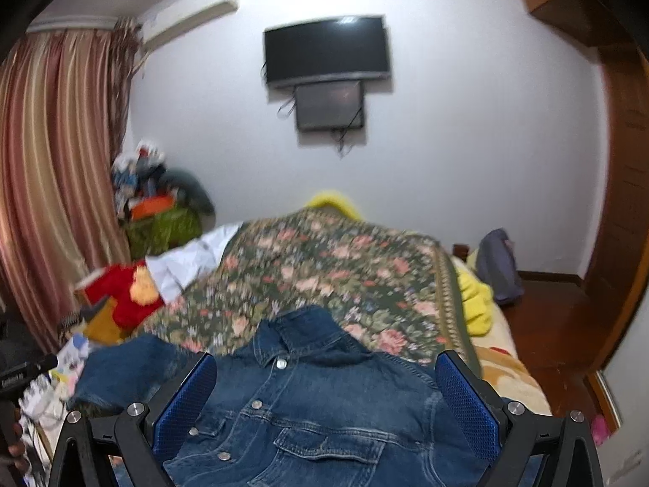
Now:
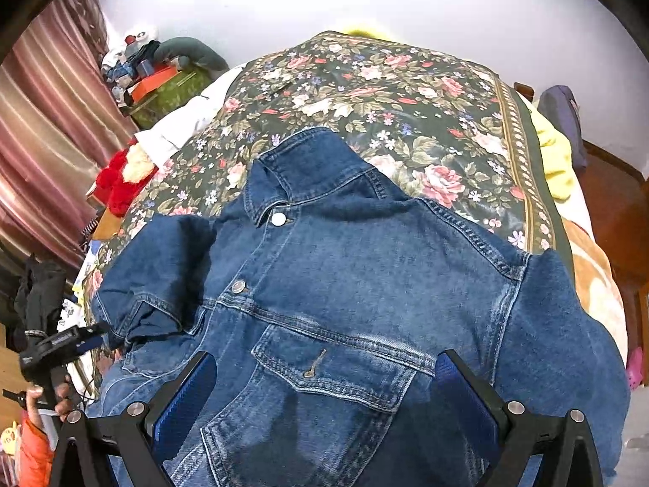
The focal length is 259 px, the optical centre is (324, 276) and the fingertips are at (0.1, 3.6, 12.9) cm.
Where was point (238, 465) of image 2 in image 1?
out of view
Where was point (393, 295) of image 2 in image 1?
[365, 406]
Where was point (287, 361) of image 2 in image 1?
[302, 446]
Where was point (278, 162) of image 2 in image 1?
[284, 325]
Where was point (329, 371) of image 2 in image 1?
[332, 446]
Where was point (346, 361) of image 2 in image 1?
[341, 441]
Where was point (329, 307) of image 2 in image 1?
[325, 414]
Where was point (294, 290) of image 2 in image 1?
[300, 407]
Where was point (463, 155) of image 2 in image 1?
[405, 321]
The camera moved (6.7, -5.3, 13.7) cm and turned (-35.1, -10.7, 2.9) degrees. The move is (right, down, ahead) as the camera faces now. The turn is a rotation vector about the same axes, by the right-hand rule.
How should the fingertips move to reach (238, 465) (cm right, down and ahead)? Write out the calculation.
Same point in image 1: out of view, so can't triangulate
Estimated depth ≈ 12.6 cm
Right of the camera ≈ -5.5 cm
Down from the camera ≈ 12.1 cm
From the fingertips = (right, down, depth) - fingertips = (-5.5, 12.1, 12.6) - (0.1, 3.6, 12.9) = (-5.6, 8.5, -0.3) cm
Is that point where the fingertips would close? no
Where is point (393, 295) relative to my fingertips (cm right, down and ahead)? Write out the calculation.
Same point in image 1: (365, 406)
Lens distortion: too large to triangulate
Estimated depth ≈ 20.7 cm
Right of the camera ≈ 5.7 cm
Down from the camera ≈ 1.6 cm
From the fingertips = (right, down, depth) - fingertips = (5.7, 1.6, 20.7) - (0.1, 3.6, 12.9) = (5.6, -2.0, 7.8) cm
Is that point where the fingertips would close? no
